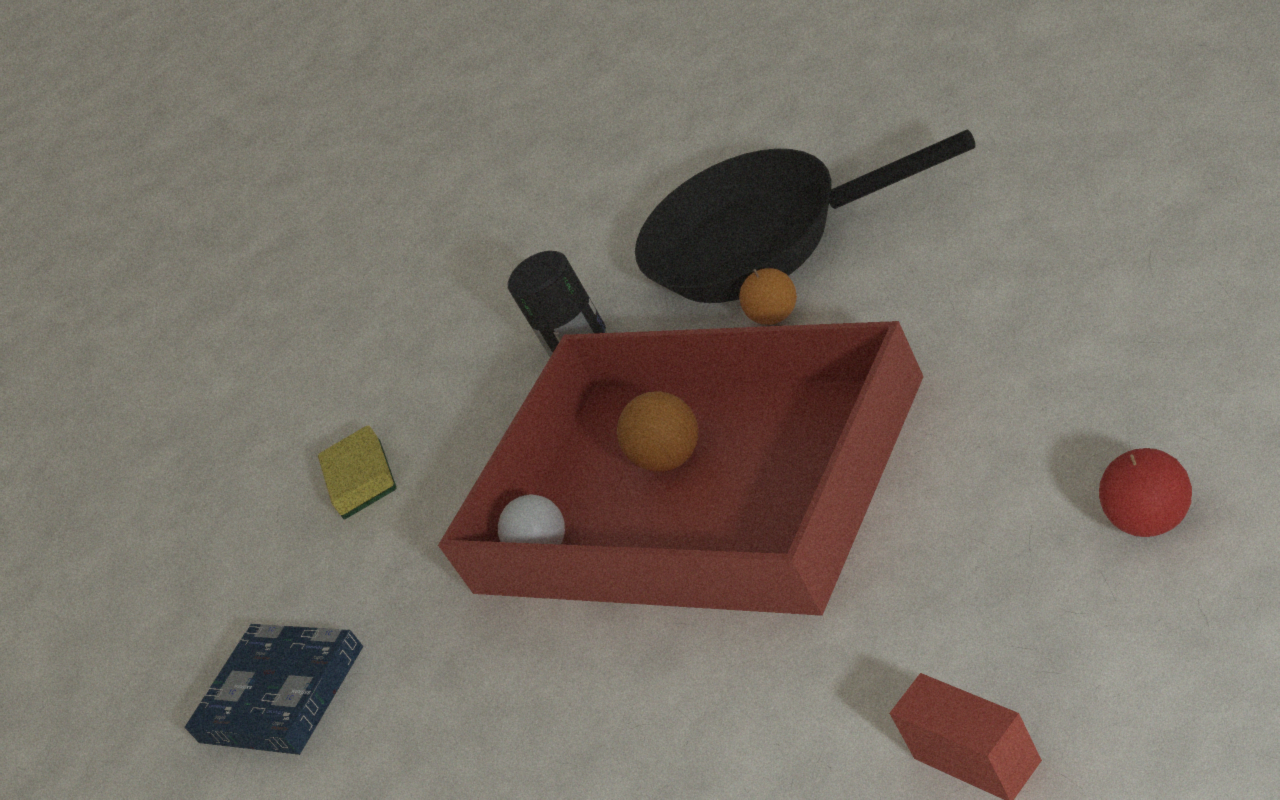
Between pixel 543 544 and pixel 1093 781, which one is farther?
pixel 543 544

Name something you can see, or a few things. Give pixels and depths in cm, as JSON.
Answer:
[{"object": "box", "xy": [274, 688], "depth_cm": 180.4}, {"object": "pan", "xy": [757, 216], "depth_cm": 209.6}]

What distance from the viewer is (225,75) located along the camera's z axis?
312.1cm

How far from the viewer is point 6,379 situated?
103.39 inches

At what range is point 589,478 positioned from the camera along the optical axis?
1876 millimetres

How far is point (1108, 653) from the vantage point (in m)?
1.437

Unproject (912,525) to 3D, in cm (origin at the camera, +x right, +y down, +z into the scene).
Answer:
(24.6, 11.3, 163.3)

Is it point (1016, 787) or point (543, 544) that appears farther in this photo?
point (543, 544)

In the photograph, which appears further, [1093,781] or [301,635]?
[301,635]

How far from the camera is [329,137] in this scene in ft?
9.050

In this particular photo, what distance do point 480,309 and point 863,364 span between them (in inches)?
23.68

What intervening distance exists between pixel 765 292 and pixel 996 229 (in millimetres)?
250

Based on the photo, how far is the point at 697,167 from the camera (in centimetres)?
223.9

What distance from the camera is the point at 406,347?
222.2 centimetres

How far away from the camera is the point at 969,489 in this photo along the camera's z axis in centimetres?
163.5

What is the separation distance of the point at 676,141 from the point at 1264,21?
2.375 ft

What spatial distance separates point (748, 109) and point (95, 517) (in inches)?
37.87

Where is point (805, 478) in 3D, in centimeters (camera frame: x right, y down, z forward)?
(15.9, 7.5, 173.5)
